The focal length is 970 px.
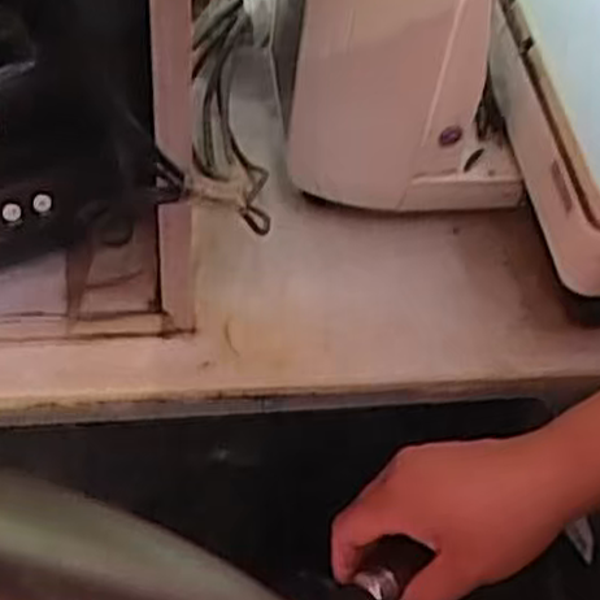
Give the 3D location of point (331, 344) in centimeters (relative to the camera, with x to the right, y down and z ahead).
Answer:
(1.8, 2.6, 54.6)

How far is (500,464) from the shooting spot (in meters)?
0.452

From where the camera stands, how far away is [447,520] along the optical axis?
17.63 inches

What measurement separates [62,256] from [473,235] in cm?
24.5

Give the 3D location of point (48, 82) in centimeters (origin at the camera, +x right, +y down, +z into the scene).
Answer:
(-12.2, -10.4, 47.2)

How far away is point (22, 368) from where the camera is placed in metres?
0.529

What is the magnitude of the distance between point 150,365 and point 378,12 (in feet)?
0.714

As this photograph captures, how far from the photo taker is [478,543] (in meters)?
0.445

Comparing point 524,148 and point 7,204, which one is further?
point 524,148

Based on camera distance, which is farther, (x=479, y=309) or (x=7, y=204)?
(x=479, y=309)

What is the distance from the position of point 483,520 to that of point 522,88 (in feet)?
0.798

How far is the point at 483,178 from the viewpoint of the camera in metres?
0.573

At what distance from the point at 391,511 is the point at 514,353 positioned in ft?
0.442

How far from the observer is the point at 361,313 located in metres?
0.560

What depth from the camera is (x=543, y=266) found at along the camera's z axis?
582mm

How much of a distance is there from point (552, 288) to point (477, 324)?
5.1cm

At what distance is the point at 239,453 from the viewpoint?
562 mm

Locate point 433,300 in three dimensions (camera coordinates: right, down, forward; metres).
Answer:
(0.077, 0.001, 0.568)

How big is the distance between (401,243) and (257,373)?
0.431ft

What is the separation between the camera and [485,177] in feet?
1.879
